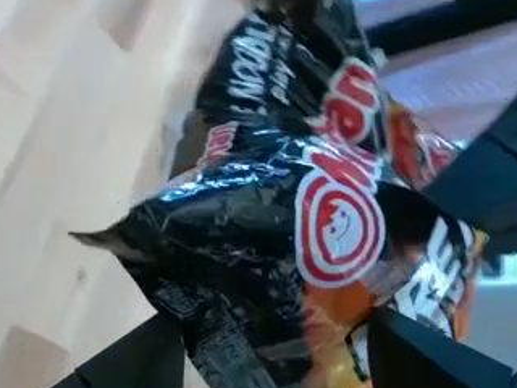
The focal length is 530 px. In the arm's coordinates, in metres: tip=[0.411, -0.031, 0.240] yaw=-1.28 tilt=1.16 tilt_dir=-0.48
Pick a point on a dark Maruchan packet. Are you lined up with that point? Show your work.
Dark Maruchan packet: pixel (290, 238)
Where the gripper would land if lowered straight down: (275, 332)
Gap right in the image ≈ -0.015 m (as if seen from straight overhead; perspective puts the point's pixel right of the landing spot)
Gap up in the image ≈ 0.013 m
Image right, in the arm's axes = (cos(yaw), sin(yaw)) = (cos(-1.28), sin(-1.28)) = (0.287, -0.958)
Image up, in the arm's axes = (-sin(yaw), cos(yaw)) = (0.958, 0.287)
Move = gap right · image right + gap up · image up = -0.015 · (0.287, -0.958) + 0.013 · (0.958, 0.287) = (0.008, 0.018) m
New position = tip + move = (0.411, -0.031) + (0.008, 0.018) = (0.419, -0.013) m
Distance to move = √(0.008² + 0.018²) = 0.01970 m
Lined up (within 0.02 m)? 0.01970 < 0.02, so yes
